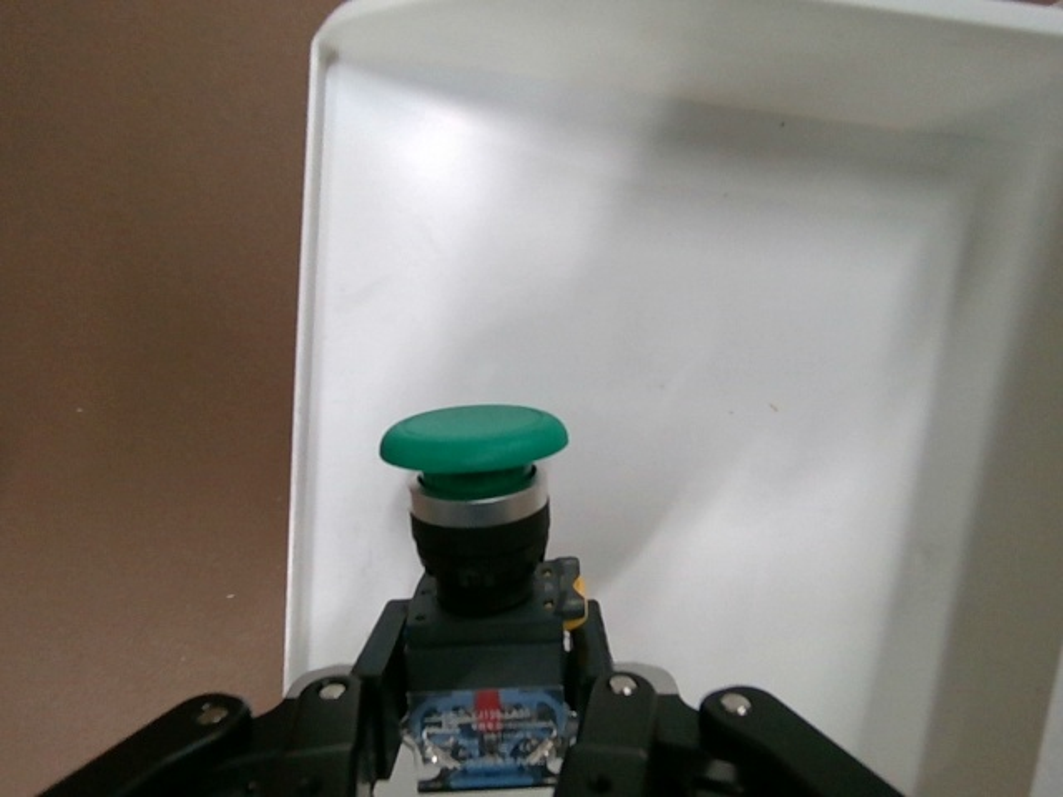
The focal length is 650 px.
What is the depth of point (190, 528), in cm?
26.1
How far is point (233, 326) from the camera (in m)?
0.25
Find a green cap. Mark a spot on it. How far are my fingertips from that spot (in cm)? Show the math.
Where the fingertips would meet: at (493, 635), depth ≈ 16.4 cm
Green cap: at (470, 452), depth ≈ 12.6 cm
Ahead = object depth - fingertip depth = 12.6 - 16.4 = -3.8 cm
Right of the fingertips ≈ -0.2 cm
Down from the fingertips ≈ -5.0 cm
Distance = √(ahead² + right² + down²) = √((-3.8)² + (-0.2)² + (-5.0)²) = 6.3 cm
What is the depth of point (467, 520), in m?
0.13
